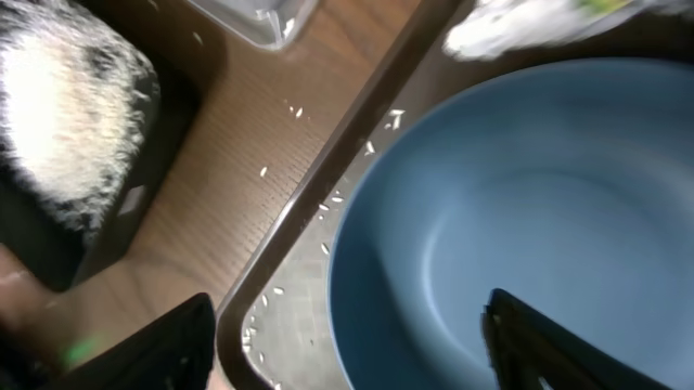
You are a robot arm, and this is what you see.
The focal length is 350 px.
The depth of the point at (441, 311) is 204 millimetres.
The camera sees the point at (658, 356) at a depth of 175 millimetres.
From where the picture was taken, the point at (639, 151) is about 165 millimetres away.
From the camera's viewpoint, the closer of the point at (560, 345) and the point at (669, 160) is the point at (560, 345).
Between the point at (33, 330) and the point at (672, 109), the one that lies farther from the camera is the point at (33, 330).
